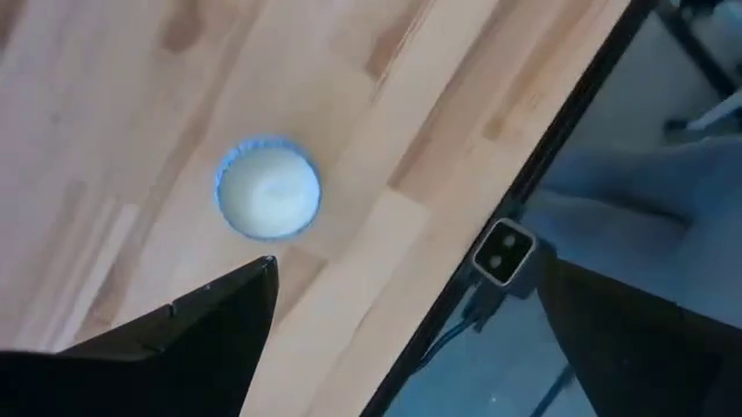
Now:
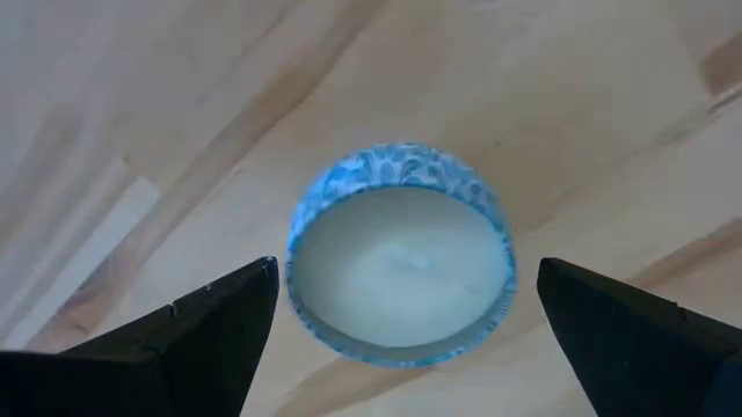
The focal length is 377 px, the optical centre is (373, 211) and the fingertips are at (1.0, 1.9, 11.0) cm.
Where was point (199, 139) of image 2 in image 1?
[153, 172]
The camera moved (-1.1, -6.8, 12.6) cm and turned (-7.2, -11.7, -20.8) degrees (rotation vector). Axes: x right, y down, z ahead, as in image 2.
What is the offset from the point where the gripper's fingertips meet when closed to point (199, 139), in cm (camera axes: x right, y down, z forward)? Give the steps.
In image 1: (153, 172)
Lens distortion: small
With the camera's turn undone = (153, 172) rotated by (7.2, 11.7, 20.8) degrees = (274, 71)
Disparity in x = 274 − 199 = 75 px
Pixels from centre = 274 − 373 = -99 px
Depth = (focal length × move right − pixels from centre × move ahead) ÷ disparity = (377 × (-1.1) − (-99) × 12.6) ÷ 75 = (-414.7 − (-1247.4)) ÷ 75 = 832.7 ÷ 75 = 11.1 cm
Right of the camera = (x − centre x) × depth ÷ focal length = (199 − 373) × 11.1 ÷ 377 = -5.1 cm
Down from the camera = (y − centre y) × depth ÷ focal length = (139 − 211) × 11.1 ÷ 377 = -2.1 cm
From the fingertips = (right, down, depth) − fingertips = (-5.1, -2.1, 11.1) − (1.0, 1.9, 11.0) = (-6.1, -4.0, 0.1) cm
Would closing now pinch that exact spot? no
